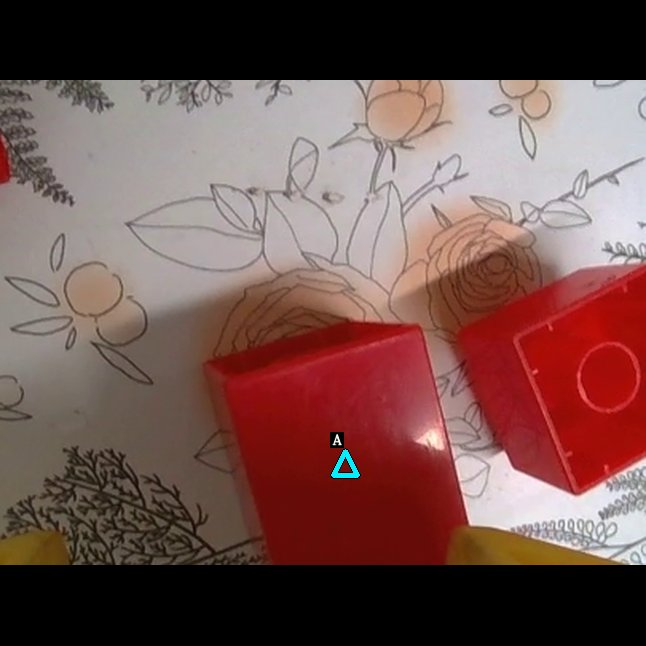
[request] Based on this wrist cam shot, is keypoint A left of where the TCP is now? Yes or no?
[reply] No.
